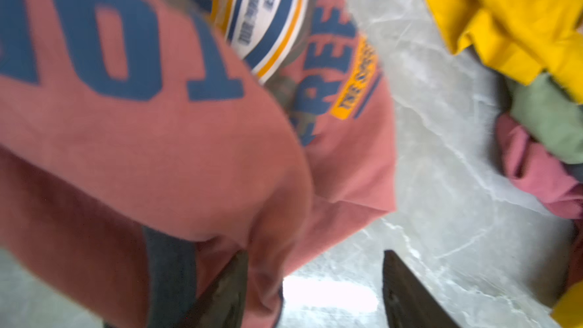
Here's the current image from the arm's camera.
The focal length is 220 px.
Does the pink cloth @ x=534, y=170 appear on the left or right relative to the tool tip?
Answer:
Right
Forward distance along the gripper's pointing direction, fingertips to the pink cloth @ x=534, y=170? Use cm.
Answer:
8.3 centimeters
